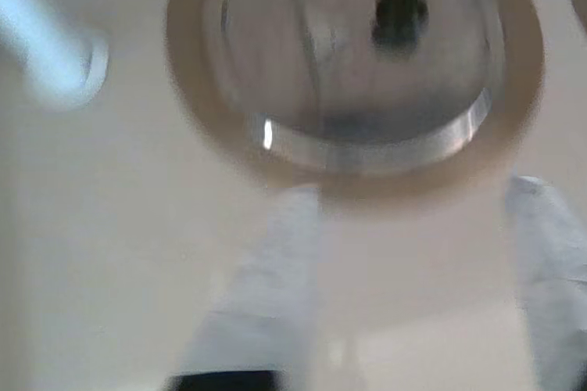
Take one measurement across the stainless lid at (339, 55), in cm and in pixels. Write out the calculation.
Physical span ≈ 24.1 cm
Edge pixels: (210, 55), (502, 55)
Span in pixels = 502 − 210 = 292 px
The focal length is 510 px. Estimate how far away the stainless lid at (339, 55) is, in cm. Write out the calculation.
Distance from the camera = focal length × physical span / span in pixels = 510 × 24.1 / 292 = 42.1 cm
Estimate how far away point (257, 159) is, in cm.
38.4
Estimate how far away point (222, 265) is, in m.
0.358
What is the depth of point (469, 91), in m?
0.418
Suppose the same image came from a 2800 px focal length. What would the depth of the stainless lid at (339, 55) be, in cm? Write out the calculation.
Distance from the camera = focal length × physical span / span in pixels = 2800 × 24.1 / 292 = 231.1 cm
